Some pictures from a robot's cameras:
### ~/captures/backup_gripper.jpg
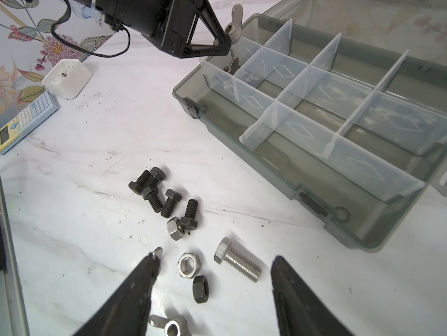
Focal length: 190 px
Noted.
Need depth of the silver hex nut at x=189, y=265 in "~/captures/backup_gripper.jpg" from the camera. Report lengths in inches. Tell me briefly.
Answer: 9.0 inches.
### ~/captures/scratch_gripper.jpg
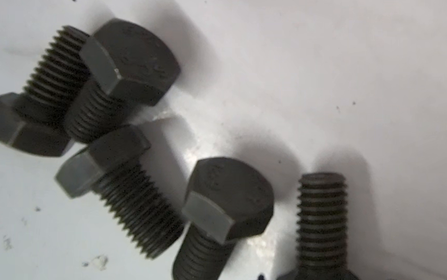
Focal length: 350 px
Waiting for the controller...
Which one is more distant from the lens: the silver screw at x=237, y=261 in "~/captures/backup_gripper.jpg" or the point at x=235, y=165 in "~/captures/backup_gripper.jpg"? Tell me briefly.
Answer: That would be the point at x=235, y=165 in "~/captures/backup_gripper.jpg".
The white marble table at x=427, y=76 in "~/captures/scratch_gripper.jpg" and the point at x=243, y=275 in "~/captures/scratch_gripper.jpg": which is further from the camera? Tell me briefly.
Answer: The point at x=243, y=275 in "~/captures/scratch_gripper.jpg" is further.
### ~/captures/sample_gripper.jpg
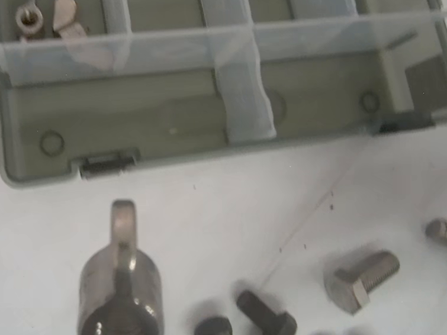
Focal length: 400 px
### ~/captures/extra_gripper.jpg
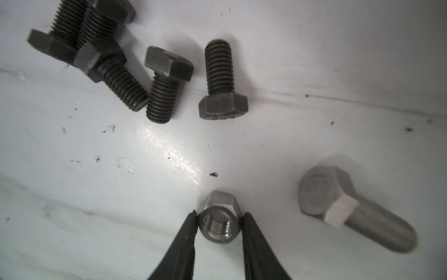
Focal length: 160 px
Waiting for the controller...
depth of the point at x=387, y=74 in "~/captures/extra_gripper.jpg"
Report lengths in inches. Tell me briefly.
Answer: 2.9 inches.
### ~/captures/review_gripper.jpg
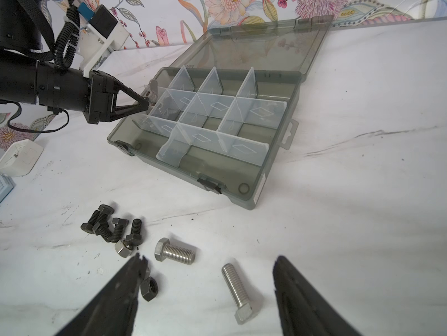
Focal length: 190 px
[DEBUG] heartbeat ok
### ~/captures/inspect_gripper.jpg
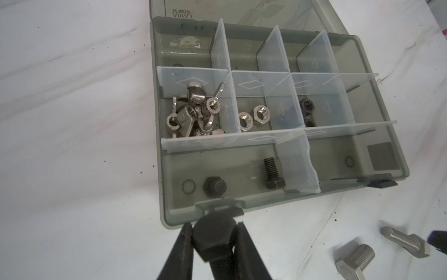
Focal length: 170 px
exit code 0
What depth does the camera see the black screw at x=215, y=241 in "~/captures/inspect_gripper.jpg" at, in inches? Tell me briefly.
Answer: Looks like 3.1 inches.
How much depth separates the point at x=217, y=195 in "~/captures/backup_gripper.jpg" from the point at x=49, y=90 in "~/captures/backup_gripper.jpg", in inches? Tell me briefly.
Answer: It's 7.1 inches farther away.
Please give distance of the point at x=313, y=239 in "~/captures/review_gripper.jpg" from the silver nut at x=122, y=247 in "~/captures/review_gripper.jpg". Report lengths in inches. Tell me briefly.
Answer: Straight line: 9.6 inches.
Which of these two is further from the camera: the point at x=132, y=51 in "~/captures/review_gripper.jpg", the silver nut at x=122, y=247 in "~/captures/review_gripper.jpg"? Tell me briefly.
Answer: I think the point at x=132, y=51 in "~/captures/review_gripper.jpg".
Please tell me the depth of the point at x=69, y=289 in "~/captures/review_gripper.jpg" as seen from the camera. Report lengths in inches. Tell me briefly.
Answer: Around 10.7 inches.
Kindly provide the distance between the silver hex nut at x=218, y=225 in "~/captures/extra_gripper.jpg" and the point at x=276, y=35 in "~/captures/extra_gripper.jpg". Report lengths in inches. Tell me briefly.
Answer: approx 4.0 inches
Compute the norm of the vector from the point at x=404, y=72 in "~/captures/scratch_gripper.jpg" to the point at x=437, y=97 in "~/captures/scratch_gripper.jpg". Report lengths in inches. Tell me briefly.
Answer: About 0.4 inches apart.
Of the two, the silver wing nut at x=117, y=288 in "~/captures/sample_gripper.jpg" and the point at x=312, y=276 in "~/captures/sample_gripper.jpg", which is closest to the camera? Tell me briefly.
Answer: The silver wing nut at x=117, y=288 in "~/captures/sample_gripper.jpg" sits closer.
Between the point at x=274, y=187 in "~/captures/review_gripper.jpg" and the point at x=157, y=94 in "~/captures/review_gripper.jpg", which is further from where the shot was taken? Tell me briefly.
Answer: The point at x=157, y=94 in "~/captures/review_gripper.jpg" is the farther one.
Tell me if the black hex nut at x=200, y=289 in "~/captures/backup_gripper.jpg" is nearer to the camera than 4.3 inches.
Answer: no
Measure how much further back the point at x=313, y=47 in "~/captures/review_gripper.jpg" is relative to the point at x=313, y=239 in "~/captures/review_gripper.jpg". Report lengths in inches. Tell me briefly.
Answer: Around 4.4 inches, I think.
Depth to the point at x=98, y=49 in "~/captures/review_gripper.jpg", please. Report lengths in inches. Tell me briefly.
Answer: The point at x=98, y=49 in "~/captures/review_gripper.jpg" sits about 9.4 inches away.
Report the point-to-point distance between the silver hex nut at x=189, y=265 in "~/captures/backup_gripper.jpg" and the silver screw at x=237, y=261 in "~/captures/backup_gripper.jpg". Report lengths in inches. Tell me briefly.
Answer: ~2.5 inches
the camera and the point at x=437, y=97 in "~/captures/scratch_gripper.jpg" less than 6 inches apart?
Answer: yes
